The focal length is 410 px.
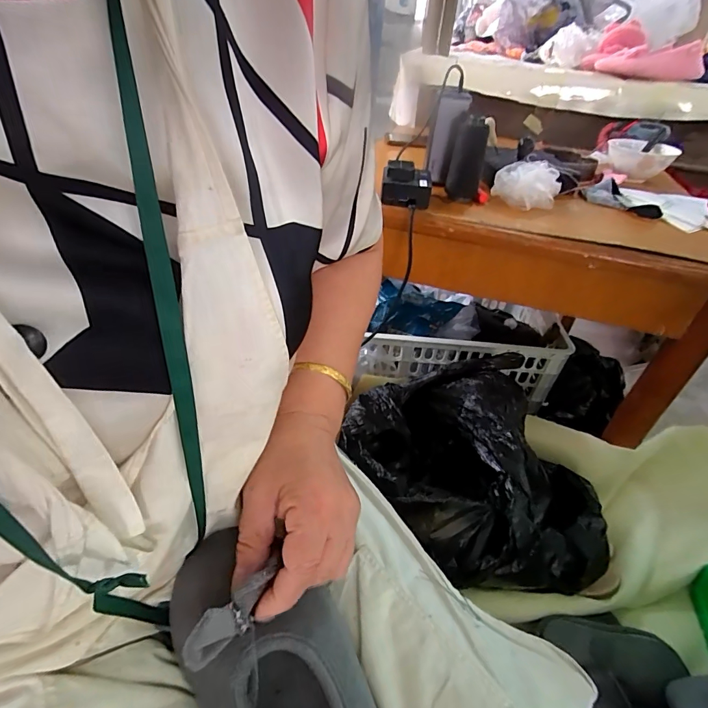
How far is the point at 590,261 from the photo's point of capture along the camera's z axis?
1.779 ft

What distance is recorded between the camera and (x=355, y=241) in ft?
1.109

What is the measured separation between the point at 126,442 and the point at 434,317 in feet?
2.616

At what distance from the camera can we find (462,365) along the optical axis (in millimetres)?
827

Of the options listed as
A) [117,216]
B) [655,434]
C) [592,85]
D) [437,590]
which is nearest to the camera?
[117,216]

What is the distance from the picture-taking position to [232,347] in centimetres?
20.3

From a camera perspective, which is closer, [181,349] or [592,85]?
[181,349]

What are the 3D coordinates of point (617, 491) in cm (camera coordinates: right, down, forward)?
(49.0, 25.6, 75.6)

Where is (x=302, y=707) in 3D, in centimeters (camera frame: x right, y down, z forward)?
(-3.3, 22.4, 25.7)

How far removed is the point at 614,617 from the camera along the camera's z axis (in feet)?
2.272

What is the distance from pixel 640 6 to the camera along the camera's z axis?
1524 millimetres

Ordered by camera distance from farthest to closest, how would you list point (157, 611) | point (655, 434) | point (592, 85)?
point (592, 85)
point (655, 434)
point (157, 611)

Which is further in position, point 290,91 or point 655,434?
point 655,434

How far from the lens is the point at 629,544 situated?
0.728m

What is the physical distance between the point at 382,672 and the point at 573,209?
0.685m

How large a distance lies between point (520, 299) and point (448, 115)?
1.004ft

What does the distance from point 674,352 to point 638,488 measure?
14.28 inches

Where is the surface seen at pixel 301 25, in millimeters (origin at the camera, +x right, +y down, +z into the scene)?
(-23, -146, 180)

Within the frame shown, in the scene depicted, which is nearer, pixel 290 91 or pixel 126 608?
pixel 290 91

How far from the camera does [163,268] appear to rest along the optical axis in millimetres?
168

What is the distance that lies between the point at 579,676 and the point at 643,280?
46.2 centimetres

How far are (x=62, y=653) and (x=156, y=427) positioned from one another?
0.527 ft

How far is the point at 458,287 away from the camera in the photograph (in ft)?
2.096
